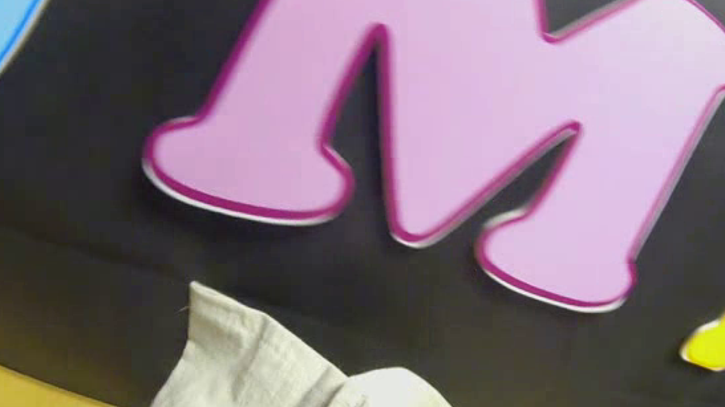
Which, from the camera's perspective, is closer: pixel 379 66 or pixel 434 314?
pixel 379 66

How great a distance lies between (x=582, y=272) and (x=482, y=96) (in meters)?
0.168

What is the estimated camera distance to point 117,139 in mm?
228

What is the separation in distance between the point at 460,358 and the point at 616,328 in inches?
5.96

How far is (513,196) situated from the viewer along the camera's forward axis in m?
0.261

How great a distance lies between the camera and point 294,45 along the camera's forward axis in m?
0.219

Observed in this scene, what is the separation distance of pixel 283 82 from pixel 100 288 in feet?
0.685

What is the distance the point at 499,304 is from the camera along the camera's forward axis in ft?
0.975

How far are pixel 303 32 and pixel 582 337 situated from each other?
340 millimetres

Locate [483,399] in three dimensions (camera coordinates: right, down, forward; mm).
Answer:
(117, 207, 349)

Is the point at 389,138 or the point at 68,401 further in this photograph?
the point at 68,401

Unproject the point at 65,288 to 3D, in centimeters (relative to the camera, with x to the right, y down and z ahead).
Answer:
(-23.0, 5.7, 26.5)

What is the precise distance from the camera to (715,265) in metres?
0.294

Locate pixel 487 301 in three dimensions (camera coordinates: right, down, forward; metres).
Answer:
(0.093, 0.080, 0.295)

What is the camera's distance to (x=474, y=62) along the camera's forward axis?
0.228 meters

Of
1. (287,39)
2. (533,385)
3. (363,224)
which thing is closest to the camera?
(287,39)

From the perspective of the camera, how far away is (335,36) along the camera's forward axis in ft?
0.718

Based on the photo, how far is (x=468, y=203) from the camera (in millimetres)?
261

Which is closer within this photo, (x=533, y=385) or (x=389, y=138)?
(x=389, y=138)

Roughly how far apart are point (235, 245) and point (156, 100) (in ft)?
0.384

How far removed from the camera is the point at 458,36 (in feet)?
0.729

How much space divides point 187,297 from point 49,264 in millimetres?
118

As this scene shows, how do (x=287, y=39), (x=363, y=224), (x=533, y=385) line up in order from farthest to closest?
(x=533, y=385)
(x=363, y=224)
(x=287, y=39)
